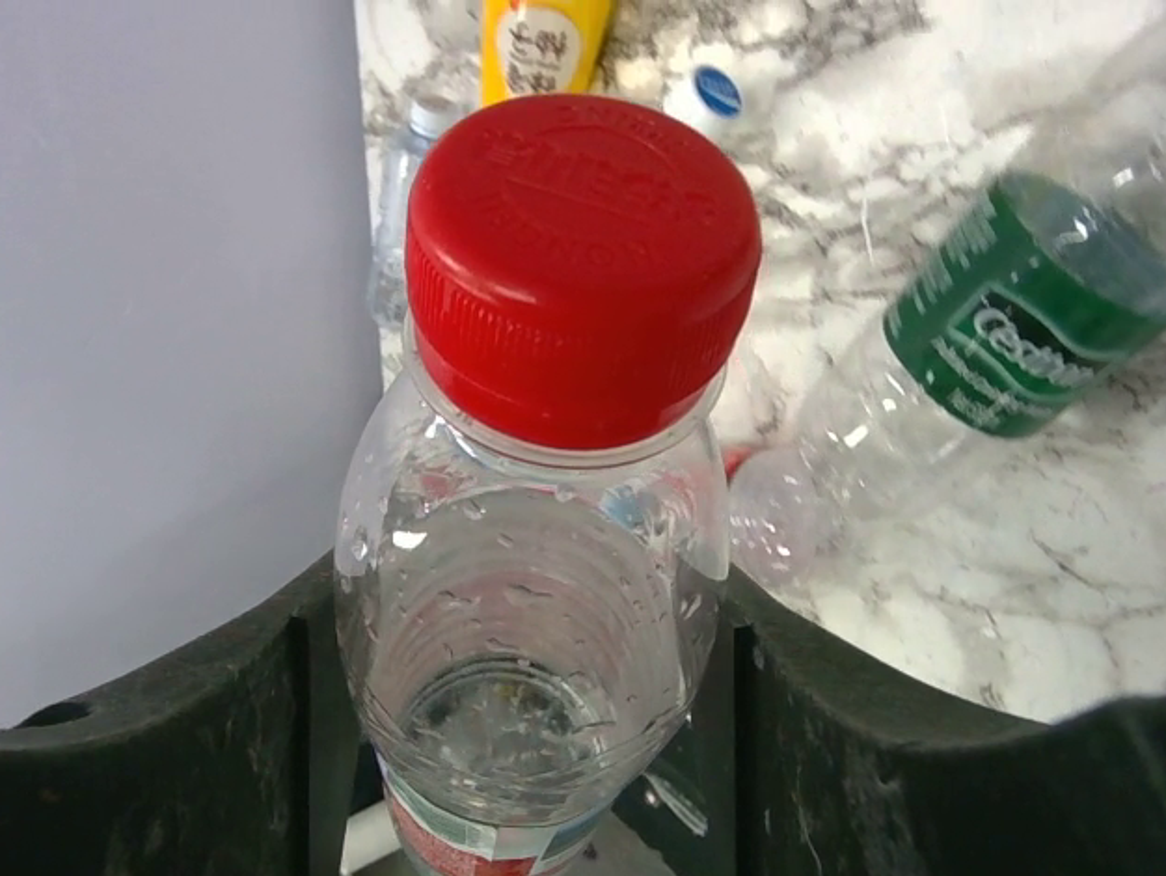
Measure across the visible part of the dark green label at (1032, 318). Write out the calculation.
True size ~ 5.9 cm
Edges: (957, 225), (1088, 386)
Apparent size = sqrt((1088 - 957)**2 + (386 - 225)**2) = 208 px
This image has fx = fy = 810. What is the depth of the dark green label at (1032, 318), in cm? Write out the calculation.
Distance from the camera = focal length * true size / apparent size = 810 * 5.9 / 208 = 23.0 cm
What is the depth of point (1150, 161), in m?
0.245
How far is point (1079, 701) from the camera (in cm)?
29.7
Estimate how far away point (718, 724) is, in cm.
11.0
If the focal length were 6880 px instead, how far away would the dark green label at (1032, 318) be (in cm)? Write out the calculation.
Distance from the camera = focal length * true size / apparent size = 6880 * 5.9 / 208 = 195.2 cm
